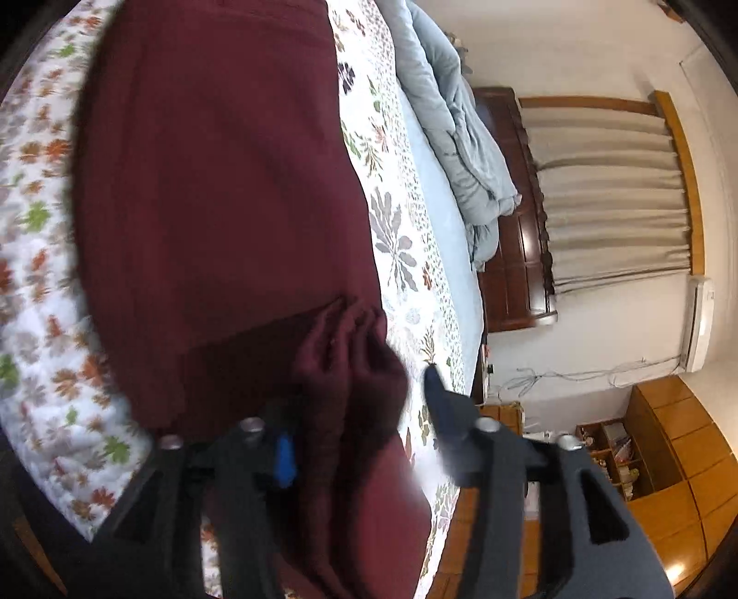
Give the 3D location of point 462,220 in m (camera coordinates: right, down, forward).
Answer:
(0.451, -0.402, 1.303)

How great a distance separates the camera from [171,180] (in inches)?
3.51

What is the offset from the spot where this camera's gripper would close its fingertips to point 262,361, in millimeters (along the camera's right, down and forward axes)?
(-55, -7, 4)

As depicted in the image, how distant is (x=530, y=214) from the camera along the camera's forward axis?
1666mm

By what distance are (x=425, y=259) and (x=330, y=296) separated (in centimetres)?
40.3

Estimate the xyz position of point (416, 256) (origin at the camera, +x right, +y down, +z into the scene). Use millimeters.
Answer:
(79, -78, 476)

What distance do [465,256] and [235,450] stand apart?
1292mm

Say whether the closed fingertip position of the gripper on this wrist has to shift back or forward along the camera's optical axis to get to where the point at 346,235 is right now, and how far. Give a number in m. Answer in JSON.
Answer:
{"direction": "forward", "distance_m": 0.065}

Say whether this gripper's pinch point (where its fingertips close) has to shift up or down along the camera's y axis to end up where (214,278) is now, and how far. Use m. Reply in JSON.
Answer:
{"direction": "up", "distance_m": 0.047}

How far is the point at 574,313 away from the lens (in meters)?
1.750

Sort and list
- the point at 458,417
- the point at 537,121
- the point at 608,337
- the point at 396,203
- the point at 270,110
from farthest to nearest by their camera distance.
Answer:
the point at 608,337 → the point at 537,121 → the point at 396,203 → the point at 270,110 → the point at 458,417

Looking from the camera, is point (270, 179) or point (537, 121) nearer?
point (270, 179)

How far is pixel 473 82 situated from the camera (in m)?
1.528

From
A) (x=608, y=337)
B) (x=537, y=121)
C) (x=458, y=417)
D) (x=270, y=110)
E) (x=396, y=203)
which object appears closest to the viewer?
(x=458, y=417)

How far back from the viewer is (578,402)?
75.42 inches

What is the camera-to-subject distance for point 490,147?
3.767 ft

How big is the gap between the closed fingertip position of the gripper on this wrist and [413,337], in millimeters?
257

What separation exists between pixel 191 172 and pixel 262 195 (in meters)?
0.042

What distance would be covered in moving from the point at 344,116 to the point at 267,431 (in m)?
0.354

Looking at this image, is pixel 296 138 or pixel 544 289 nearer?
pixel 296 138

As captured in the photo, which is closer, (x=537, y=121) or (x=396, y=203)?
(x=396, y=203)

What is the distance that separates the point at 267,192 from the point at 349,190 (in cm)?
8.2

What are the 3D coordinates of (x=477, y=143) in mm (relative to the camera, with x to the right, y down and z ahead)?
(467, -692, 1033)

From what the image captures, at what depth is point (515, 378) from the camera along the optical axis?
2.071 m

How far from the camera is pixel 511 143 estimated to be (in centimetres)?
157.4

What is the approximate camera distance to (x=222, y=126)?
10.9cm

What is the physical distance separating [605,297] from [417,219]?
78.16 inches
